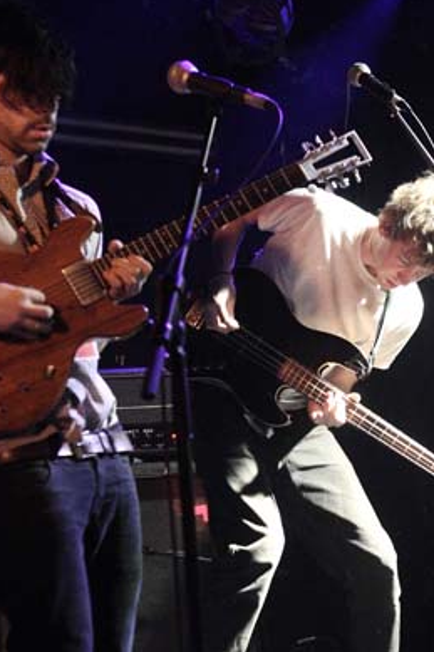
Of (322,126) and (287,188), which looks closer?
(287,188)

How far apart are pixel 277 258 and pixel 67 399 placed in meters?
1.78

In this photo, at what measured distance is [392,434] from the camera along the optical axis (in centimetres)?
418

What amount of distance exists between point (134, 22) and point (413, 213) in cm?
250

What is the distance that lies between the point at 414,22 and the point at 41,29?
139 inches

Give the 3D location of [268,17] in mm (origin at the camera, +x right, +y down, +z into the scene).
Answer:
(254, -1506, 5187)

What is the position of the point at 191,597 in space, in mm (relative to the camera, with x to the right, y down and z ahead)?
(-51, 556, 2102)

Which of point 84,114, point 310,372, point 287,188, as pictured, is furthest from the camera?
point 84,114

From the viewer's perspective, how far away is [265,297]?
4034 mm

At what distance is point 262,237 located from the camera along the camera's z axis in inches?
235

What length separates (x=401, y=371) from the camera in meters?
5.77

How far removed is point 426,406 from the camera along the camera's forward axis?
18.7ft

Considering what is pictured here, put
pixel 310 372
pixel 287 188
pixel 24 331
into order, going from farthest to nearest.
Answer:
pixel 310 372 → pixel 287 188 → pixel 24 331

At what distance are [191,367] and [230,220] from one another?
41.8 inches

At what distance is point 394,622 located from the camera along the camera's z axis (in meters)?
4.03

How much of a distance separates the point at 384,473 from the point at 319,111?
2083mm

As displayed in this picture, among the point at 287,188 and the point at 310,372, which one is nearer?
the point at 287,188

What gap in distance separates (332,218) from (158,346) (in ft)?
6.80

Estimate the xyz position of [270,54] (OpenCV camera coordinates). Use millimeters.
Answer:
(271, -1370, 5351)

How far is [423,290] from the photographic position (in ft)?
18.8

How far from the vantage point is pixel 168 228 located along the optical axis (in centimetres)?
279

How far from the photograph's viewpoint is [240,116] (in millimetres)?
6163

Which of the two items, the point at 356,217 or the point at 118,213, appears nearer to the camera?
the point at 356,217
